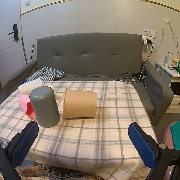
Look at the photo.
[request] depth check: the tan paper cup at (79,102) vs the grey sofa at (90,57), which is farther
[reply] The grey sofa
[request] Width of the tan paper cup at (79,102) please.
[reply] 8.8 cm
